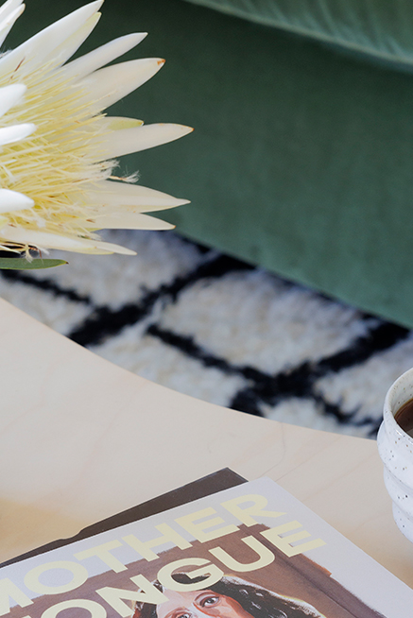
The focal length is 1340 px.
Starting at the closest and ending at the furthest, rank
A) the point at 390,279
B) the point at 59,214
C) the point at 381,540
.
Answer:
the point at 59,214 < the point at 381,540 < the point at 390,279

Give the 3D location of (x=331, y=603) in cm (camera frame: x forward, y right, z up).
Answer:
(53, 5, -12)

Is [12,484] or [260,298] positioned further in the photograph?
[260,298]

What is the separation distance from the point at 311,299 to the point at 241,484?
0.81 m

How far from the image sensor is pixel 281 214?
1.33 m

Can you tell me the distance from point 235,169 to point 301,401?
26 centimetres

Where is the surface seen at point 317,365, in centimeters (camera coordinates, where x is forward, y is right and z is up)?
(129, 11, -5)

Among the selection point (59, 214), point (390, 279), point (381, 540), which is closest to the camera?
point (59, 214)

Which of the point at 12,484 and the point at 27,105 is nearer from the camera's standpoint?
the point at 27,105

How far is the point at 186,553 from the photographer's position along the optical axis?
0.55 meters

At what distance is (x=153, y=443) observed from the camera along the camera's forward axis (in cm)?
67

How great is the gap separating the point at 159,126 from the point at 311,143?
30.3 inches

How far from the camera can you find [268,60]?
1.29m

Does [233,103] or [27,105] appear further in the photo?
[233,103]

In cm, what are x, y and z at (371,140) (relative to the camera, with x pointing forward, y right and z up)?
(124, 15, 15)

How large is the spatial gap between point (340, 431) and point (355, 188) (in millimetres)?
231

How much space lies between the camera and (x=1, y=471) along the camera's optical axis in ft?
2.11

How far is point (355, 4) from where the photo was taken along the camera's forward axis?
1133 mm

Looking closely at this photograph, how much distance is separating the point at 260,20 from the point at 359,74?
0.10 m

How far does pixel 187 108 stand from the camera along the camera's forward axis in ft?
4.48

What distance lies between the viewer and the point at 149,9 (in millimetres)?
1365

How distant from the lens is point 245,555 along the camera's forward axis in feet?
1.80

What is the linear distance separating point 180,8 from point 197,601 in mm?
913
